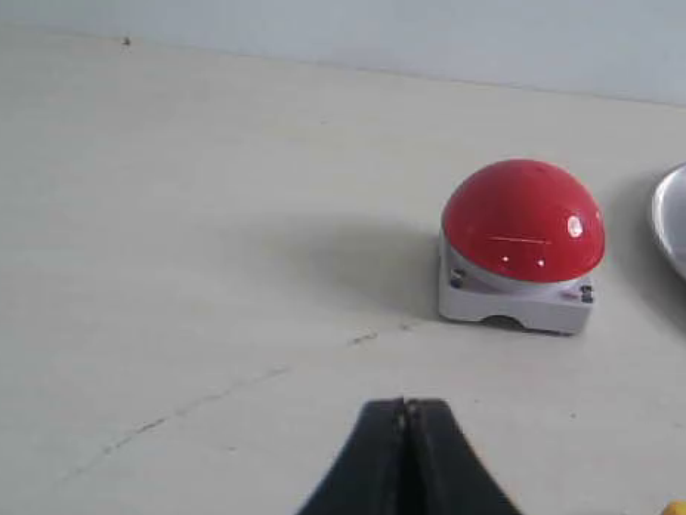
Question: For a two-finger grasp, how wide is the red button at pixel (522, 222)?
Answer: approx. 0.089 m

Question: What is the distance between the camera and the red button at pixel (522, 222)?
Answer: approx. 0.380 m

